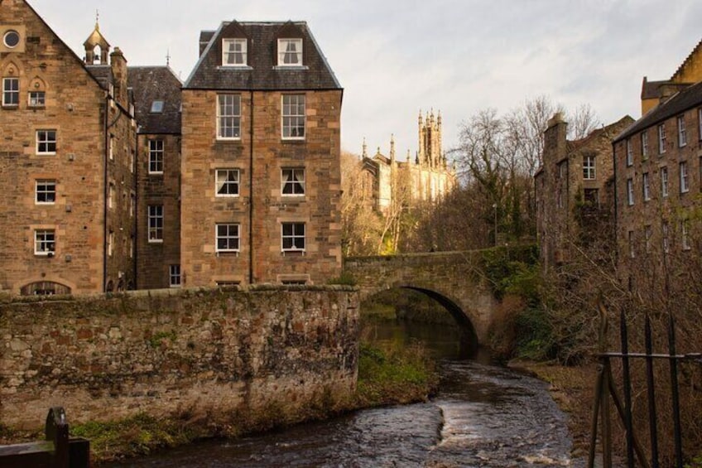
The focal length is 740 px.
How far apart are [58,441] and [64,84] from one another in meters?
29.1

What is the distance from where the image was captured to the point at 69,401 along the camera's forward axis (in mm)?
18484

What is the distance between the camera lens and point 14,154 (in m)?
29.8

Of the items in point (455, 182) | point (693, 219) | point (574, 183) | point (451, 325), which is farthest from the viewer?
point (455, 182)

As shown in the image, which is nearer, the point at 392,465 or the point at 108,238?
the point at 392,465

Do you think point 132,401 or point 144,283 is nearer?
point 132,401

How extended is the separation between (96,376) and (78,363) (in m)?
0.56

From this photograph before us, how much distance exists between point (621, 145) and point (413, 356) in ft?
51.8

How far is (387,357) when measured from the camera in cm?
2811

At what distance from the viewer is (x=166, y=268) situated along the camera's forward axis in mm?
35344

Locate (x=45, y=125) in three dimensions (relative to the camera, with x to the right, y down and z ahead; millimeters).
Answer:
(-12366, -4396, 30000)

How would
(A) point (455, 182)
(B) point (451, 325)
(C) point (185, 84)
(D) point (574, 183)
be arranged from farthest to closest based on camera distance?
(A) point (455, 182), (B) point (451, 325), (D) point (574, 183), (C) point (185, 84)

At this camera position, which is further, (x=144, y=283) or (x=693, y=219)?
(x=144, y=283)

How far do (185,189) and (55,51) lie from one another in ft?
25.1

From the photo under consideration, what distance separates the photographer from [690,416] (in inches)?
490

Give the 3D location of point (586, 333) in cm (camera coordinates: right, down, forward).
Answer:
(522, 220, 1641)

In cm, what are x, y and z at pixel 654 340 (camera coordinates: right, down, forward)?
(554, 194, 1352)

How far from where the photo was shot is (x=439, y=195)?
78062mm

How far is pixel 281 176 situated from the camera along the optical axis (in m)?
30.8

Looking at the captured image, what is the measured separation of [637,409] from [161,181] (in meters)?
26.8

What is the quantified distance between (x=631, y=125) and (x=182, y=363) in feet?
90.1

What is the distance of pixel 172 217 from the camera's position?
1401 inches

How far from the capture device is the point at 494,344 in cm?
3638
